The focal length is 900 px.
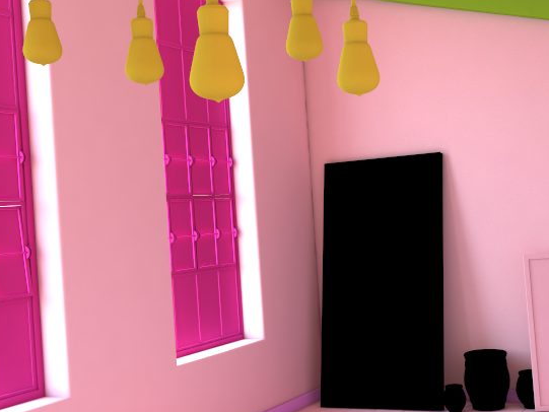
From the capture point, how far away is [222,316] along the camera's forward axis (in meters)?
7.49

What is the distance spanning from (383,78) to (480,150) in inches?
44.9

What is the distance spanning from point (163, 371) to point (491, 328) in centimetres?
295

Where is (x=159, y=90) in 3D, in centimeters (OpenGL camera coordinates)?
(-87, 88, -694)

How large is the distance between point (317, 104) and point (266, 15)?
1.00 meters

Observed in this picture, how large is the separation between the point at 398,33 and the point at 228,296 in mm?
2800

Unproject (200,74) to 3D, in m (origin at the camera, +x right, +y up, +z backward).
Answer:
(-0.13, 0.24, -1.65)

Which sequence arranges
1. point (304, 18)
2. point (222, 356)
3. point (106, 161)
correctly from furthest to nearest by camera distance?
point (222, 356) → point (106, 161) → point (304, 18)

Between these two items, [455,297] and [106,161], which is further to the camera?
[455,297]

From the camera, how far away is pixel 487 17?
25.1ft

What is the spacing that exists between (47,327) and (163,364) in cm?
103

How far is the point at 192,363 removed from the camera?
6.71 m

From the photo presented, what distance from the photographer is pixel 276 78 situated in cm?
808

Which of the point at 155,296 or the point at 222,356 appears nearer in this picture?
the point at 155,296

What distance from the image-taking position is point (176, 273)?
6964mm

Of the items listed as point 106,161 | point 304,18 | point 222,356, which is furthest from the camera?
point 222,356

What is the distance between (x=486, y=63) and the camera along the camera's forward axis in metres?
7.66

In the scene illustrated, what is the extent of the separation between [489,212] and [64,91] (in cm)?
380

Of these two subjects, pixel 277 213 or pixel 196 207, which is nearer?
pixel 196 207

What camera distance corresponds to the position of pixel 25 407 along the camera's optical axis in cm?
539

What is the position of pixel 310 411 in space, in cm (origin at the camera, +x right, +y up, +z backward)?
(31, -180, -791)

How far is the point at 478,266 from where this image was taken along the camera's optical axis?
7.74 m

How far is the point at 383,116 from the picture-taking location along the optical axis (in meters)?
8.16
